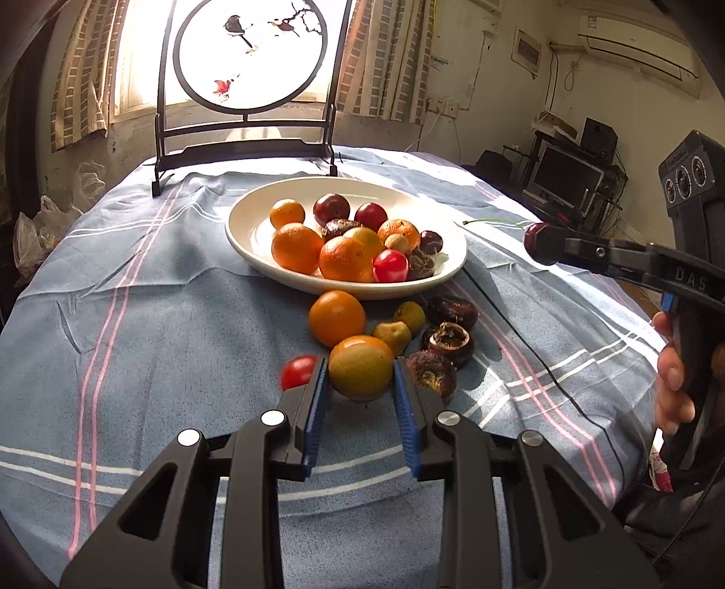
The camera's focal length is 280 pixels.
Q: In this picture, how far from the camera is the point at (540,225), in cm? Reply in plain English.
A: Depth: 13.1 centimetres.
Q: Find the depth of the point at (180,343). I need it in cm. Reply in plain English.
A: Roughly 16.7 centimetres from the viewpoint.
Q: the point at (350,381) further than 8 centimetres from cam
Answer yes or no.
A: yes
